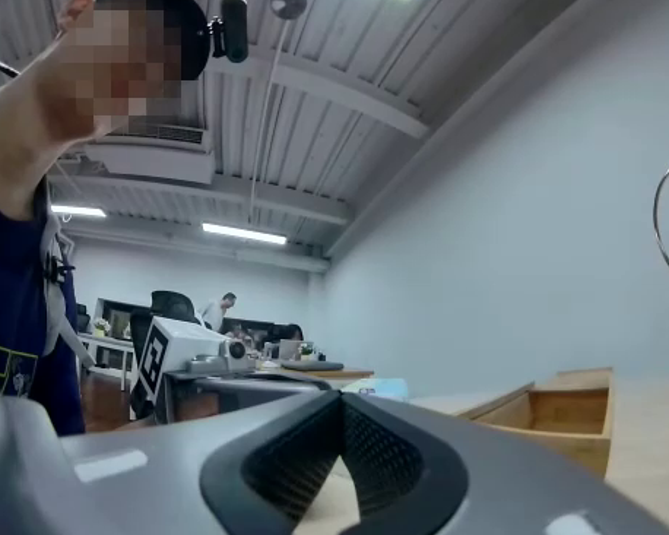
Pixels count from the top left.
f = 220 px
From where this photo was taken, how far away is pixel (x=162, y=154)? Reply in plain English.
Seen from the camera, pixel (x=162, y=154) lies at a depth of 1.98 m.

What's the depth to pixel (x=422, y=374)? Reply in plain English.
The distance between the camera and pixel (x=422, y=374) comes out to 1.59 m.

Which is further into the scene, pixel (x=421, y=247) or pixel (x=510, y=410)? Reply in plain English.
Ranking pixel (x=421, y=247) and pixel (x=510, y=410) by depth, the farther comes out as pixel (x=421, y=247).

